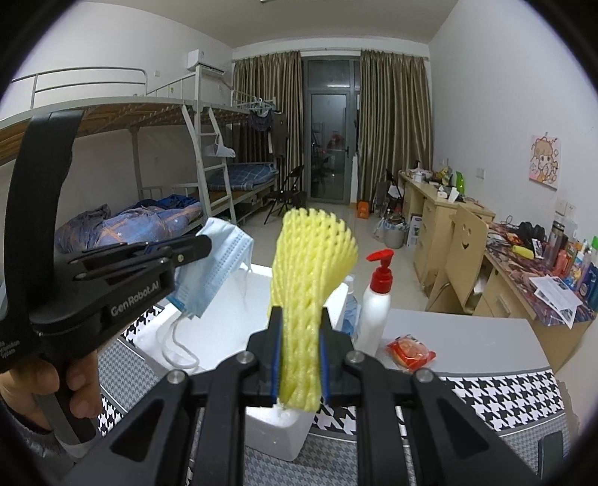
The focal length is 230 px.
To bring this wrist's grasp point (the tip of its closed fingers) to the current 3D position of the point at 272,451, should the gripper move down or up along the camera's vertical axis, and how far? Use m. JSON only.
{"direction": "down", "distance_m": 0.168}

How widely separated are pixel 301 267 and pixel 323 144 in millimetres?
3872

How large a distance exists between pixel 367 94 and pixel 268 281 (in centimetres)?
370.3

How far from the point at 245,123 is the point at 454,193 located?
11.147 feet

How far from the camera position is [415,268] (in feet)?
6.37

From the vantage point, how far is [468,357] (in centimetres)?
31.0

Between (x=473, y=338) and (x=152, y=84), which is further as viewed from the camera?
(x=152, y=84)

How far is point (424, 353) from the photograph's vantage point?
1.011 feet

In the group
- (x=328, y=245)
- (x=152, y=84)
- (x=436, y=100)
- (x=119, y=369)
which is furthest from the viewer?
(x=436, y=100)

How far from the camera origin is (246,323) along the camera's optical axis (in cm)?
32.2

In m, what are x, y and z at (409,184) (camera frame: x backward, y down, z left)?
(-2.406, -0.833, -1.310)

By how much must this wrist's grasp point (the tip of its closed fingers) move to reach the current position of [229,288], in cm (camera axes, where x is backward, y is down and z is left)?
(-16.1, 0.7, 9.3)

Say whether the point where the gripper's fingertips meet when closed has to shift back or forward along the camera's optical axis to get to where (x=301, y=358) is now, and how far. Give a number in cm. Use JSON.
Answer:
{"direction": "back", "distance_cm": 4.1}

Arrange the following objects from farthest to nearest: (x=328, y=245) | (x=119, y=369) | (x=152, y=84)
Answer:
1. (x=152, y=84)
2. (x=119, y=369)
3. (x=328, y=245)

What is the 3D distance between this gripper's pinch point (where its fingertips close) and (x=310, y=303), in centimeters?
3.1

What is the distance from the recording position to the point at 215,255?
182 mm

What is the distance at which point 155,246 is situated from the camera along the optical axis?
0.470ft

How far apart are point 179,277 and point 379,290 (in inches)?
8.64

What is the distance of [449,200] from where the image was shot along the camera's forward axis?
1.49 meters

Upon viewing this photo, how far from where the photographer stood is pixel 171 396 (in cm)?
5.2

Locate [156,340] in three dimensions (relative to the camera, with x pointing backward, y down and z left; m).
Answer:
(-0.174, 0.080, 0.134)

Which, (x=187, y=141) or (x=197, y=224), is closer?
(x=197, y=224)

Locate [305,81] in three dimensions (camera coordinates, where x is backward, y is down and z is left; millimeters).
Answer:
(-3020, -2886, -99)

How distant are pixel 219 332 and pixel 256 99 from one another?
3312mm

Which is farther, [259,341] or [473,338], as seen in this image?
[473,338]

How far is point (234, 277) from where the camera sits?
292mm

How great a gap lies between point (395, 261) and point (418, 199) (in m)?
0.74
